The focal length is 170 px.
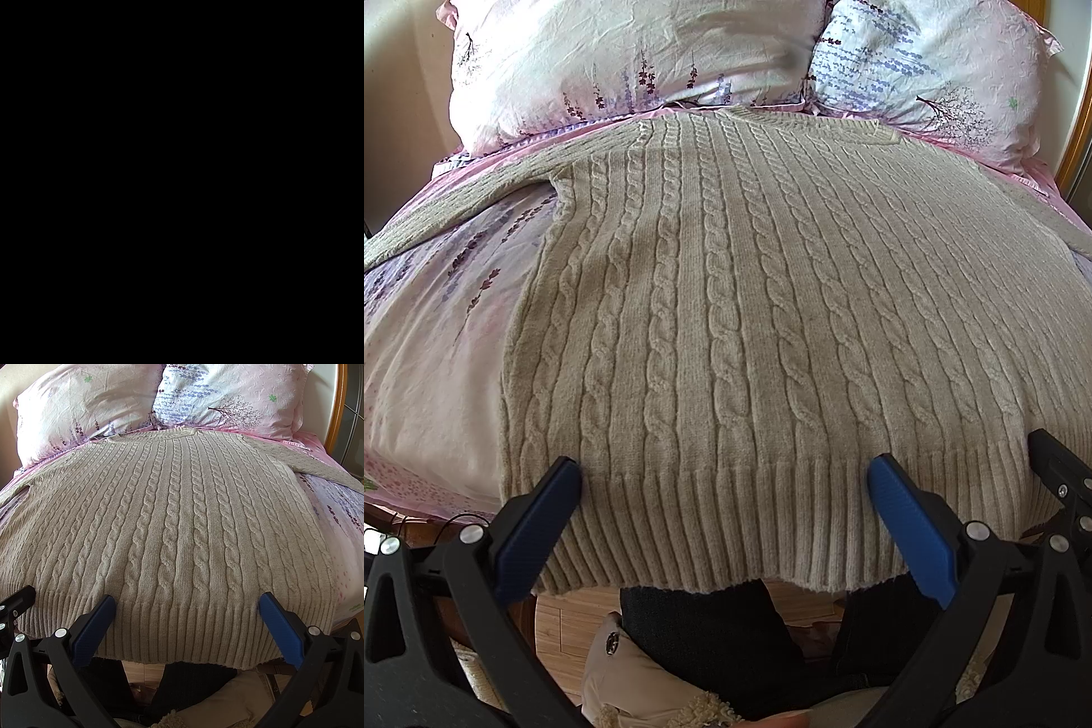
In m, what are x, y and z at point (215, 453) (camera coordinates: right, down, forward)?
(0.056, -0.159, 0.262)

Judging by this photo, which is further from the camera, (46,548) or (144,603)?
(46,548)

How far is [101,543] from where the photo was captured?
0.143 m

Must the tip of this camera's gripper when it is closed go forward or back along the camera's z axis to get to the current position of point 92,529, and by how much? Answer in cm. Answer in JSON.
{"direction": "forward", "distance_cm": 2.5}

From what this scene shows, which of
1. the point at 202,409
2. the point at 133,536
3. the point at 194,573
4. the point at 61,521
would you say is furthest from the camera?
the point at 202,409

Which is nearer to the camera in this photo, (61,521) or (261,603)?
(261,603)

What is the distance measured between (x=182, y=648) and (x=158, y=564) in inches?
2.50

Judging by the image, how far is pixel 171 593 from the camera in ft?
0.378

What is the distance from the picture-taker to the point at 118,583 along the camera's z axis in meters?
0.118

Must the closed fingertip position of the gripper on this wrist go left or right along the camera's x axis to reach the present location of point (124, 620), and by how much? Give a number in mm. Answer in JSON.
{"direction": "left", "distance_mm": 46}

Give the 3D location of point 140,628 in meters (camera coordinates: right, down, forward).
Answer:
(-0.029, 0.056, 0.105)

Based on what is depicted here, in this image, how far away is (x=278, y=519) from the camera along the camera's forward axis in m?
0.158

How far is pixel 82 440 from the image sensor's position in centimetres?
37.6

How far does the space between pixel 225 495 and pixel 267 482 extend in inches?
3.06

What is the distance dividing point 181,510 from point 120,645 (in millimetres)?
130

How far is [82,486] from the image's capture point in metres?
0.212

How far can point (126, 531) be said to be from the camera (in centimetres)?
15.0

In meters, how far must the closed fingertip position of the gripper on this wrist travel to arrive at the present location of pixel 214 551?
0.038

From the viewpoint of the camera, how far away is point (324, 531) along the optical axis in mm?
156

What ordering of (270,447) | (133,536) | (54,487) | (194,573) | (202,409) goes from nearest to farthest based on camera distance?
(194,573) < (133,536) < (54,487) < (270,447) < (202,409)

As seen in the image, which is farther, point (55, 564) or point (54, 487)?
point (54, 487)

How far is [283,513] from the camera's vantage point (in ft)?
0.534

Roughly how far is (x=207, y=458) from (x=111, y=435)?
33.1 cm

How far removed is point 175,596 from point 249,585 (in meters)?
0.054

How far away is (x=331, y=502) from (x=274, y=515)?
0.146m

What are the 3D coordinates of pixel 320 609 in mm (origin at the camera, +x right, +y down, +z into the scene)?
(111, 51, 98)

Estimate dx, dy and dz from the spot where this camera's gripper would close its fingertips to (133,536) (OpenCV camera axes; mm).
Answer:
(-48, -45, 18)
